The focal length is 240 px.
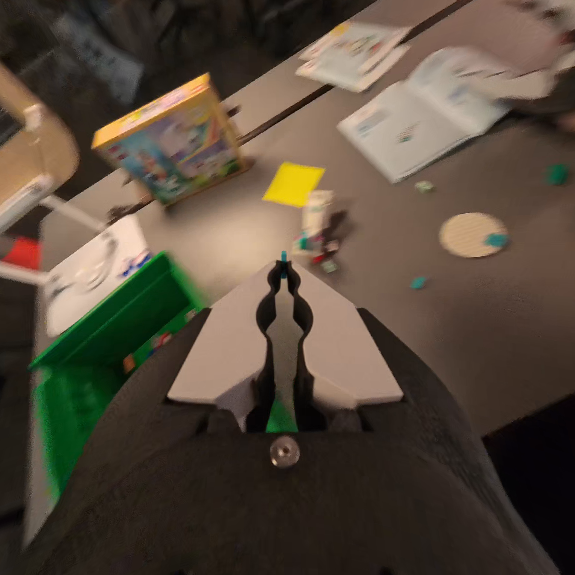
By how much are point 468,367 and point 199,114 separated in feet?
1.58

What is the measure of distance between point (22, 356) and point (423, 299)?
2.10 m

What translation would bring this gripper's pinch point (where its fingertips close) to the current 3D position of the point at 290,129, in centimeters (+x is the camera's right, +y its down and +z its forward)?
(0.6, -29.0, 31.5)

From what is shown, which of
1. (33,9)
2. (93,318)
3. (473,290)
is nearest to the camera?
(473,290)

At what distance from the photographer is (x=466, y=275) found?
291 mm

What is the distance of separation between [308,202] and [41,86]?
15.109ft

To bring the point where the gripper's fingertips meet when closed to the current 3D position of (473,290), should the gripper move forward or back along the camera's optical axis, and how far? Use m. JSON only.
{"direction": "forward", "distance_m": 0.132}

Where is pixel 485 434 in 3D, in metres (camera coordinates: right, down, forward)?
(0.194, 0.144, 0.236)

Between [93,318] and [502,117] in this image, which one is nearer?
[93,318]

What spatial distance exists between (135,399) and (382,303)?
0.959 feet

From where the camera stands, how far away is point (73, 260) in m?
0.50

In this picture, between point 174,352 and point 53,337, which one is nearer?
point 174,352

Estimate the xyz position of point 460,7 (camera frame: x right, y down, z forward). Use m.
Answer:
(0.326, -0.528, 0.455)

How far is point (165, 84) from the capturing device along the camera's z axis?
2.08 meters

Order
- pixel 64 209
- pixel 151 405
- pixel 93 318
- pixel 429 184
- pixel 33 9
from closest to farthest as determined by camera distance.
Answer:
1. pixel 151 405
2. pixel 93 318
3. pixel 429 184
4. pixel 64 209
5. pixel 33 9

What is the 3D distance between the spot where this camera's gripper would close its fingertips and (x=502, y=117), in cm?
43.6

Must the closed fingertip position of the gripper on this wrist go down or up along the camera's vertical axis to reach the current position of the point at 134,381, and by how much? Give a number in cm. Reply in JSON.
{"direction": "down", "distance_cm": 4.2}

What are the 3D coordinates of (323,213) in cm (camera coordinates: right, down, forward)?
(5.0, -10.3, 33.5)

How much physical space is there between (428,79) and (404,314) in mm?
396

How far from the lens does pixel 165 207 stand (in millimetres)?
488

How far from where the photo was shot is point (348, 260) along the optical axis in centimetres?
34.1

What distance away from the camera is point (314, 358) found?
0.08 m

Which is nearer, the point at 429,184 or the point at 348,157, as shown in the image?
the point at 429,184

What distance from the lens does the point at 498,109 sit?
13.21 inches

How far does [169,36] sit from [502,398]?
141.70 inches

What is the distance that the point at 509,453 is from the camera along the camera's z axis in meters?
0.25

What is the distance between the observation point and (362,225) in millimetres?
353
